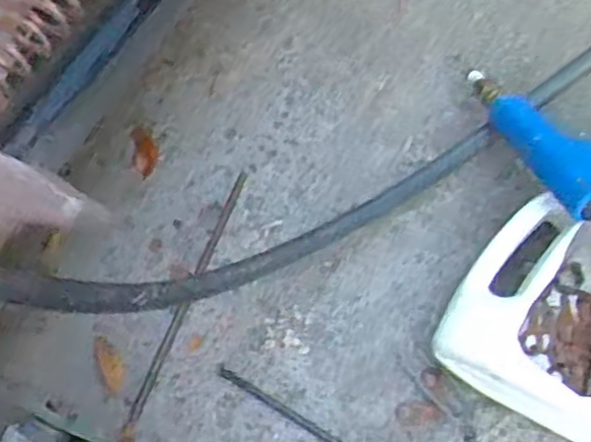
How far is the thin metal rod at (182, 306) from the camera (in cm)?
73.3
